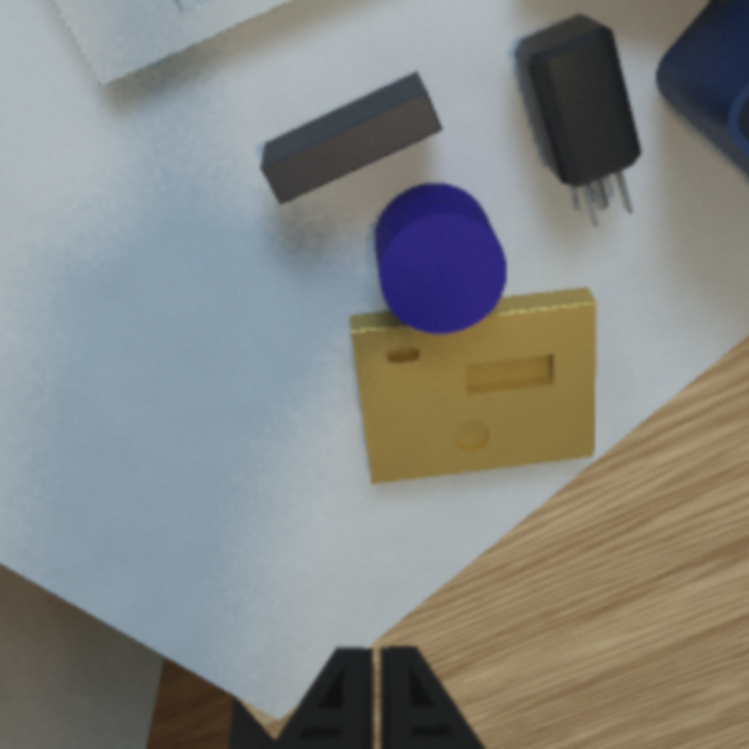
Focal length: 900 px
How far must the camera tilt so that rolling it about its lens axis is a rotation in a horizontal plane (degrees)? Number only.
29
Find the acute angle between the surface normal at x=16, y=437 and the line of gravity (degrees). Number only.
0
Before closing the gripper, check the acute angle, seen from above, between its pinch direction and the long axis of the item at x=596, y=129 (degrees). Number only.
68
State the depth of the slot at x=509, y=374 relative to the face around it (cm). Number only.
0.8
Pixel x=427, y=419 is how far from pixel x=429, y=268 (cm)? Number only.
7.6
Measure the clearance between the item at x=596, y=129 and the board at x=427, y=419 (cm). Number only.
3.4
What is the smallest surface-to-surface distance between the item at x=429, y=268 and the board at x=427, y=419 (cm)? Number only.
0.4
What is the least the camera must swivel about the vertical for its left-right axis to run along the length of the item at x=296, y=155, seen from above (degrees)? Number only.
25
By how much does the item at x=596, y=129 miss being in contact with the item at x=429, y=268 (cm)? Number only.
2.7
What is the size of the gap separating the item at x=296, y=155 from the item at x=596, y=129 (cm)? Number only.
3.1
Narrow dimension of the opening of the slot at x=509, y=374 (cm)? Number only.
1.4
